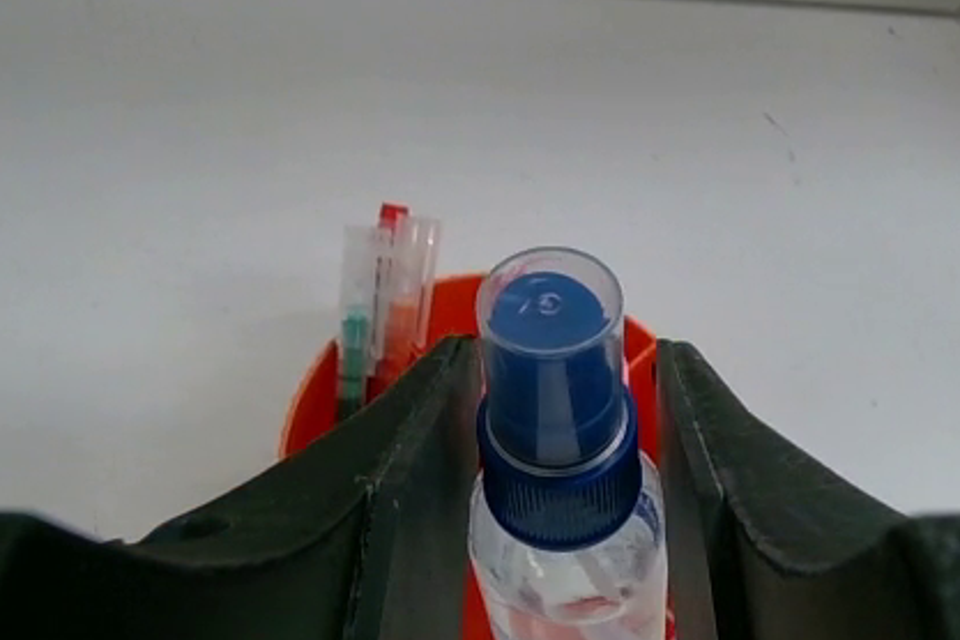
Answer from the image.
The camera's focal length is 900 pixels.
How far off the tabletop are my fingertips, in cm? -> The tips are 23.3 cm up.
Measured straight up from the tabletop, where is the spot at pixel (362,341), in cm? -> It's 10.0 cm up.
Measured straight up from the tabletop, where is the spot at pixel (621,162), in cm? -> Its height is 0.0 cm.
